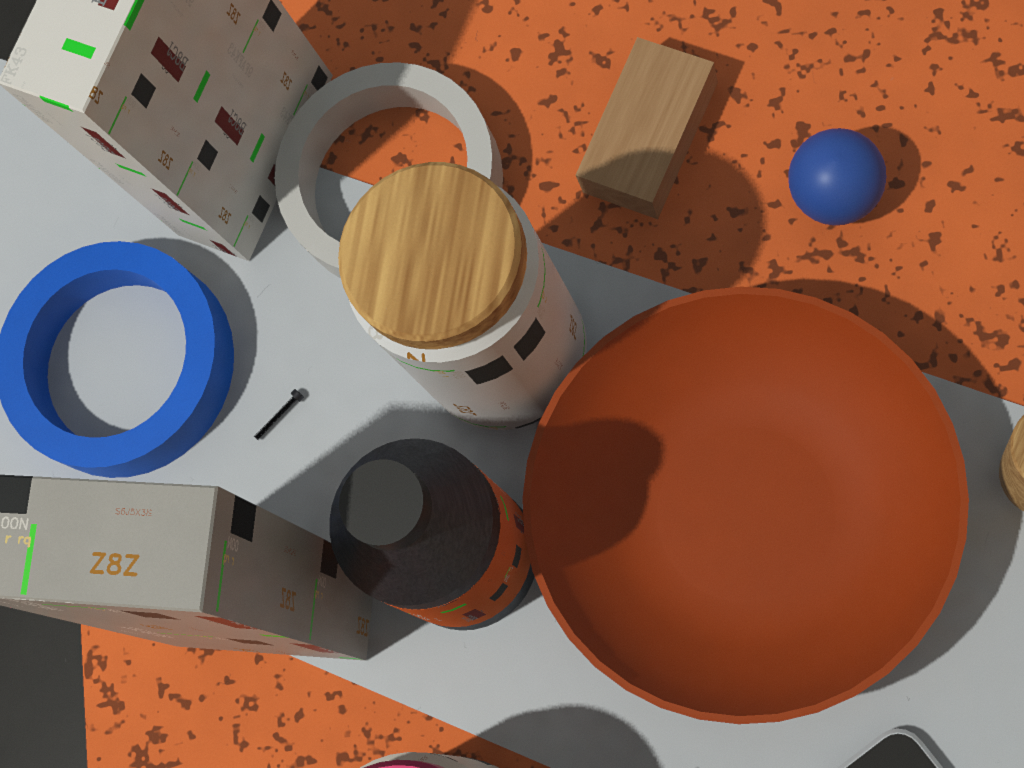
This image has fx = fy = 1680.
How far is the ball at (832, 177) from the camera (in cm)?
67.5
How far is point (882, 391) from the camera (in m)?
0.664
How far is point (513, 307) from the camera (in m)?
0.596
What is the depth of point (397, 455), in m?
0.610
